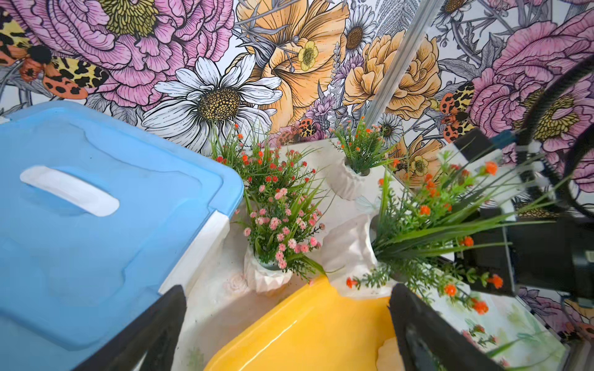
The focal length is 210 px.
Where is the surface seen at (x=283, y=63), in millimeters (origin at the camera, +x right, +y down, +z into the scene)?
(-18, -273, 523)

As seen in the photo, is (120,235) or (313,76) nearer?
(120,235)

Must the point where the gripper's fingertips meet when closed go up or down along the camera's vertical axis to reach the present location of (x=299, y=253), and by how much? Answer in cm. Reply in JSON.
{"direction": "down", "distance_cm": 4.1}

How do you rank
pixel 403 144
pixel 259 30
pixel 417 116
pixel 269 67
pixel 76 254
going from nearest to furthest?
pixel 76 254, pixel 259 30, pixel 269 67, pixel 417 116, pixel 403 144

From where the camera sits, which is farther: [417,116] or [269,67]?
[417,116]

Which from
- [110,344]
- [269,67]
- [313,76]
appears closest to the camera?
[110,344]

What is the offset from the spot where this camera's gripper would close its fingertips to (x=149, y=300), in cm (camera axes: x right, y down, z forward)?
(-12.2, 4.8, 8.5)

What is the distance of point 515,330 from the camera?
1.424 feet

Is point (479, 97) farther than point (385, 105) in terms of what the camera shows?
No

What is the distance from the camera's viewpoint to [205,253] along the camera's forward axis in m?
0.218

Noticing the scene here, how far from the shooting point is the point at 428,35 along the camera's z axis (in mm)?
608

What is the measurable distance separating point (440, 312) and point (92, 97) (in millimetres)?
789

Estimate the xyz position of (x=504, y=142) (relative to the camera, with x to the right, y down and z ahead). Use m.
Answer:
(0.212, -0.034, 0.206)

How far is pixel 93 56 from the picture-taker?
0.357 m

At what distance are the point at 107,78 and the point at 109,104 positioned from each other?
48 millimetres

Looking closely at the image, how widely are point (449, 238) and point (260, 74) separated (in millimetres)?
490

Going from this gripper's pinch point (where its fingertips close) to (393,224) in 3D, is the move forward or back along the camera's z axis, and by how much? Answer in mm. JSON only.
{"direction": "forward", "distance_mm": 107}

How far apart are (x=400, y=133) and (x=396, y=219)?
2.117 ft

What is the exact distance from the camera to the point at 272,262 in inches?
12.01

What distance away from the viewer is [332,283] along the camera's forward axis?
0.254m

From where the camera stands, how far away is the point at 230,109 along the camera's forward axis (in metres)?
0.538

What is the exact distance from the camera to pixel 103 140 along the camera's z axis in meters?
0.290

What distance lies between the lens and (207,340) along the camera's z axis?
1.027ft

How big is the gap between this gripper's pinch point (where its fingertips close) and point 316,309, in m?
0.323

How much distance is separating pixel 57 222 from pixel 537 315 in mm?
908

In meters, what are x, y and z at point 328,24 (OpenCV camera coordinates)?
(0.092, -0.353, 0.508)

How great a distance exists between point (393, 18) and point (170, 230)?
721 millimetres
